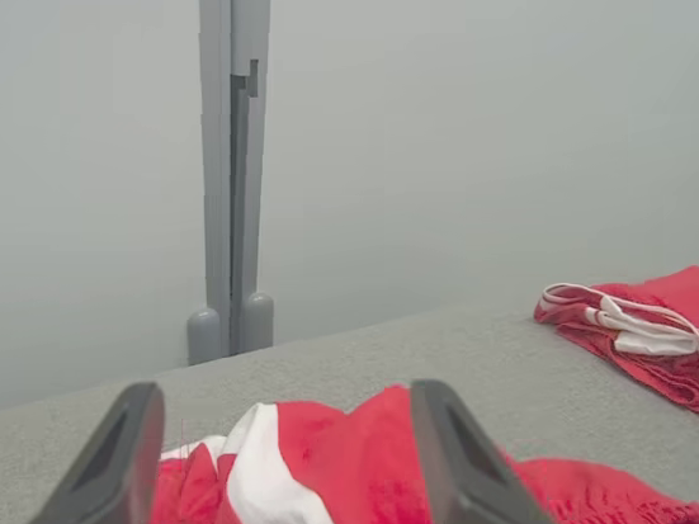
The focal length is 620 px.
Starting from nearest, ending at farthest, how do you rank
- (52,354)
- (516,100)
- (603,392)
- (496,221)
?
(603,392) → (52,354) → (516,100) → (496,221)

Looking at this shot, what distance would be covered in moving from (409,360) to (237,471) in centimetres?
21.2

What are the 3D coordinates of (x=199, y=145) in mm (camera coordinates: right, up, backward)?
(-148, 114, -624)

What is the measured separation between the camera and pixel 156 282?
0.669 m

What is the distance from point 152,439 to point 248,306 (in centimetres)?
66.7

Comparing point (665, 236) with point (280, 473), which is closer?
point (280, 473)

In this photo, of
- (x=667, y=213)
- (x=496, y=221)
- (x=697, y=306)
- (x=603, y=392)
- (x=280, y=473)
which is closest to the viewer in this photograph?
(x=280, y=473)

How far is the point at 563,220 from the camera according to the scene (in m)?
0.967

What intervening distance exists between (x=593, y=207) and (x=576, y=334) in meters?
0.546

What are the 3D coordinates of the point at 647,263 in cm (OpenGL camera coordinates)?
(51.3, -0.5, -113.0)

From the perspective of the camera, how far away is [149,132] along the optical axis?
1.940ft

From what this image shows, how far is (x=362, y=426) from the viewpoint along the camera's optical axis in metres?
0.270

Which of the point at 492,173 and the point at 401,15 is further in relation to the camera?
the point at 492,173

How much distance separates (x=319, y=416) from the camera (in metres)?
0.284

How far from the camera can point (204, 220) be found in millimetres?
665

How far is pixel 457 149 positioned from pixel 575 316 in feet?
1.181

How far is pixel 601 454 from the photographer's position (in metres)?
0.365

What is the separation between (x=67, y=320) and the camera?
0.635 meters

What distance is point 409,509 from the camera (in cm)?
25.1

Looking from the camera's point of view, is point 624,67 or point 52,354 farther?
point 624,67

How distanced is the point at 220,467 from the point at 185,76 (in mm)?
420

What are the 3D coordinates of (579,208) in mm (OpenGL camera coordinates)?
(339, 76, -972)

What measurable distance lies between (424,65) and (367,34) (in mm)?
84
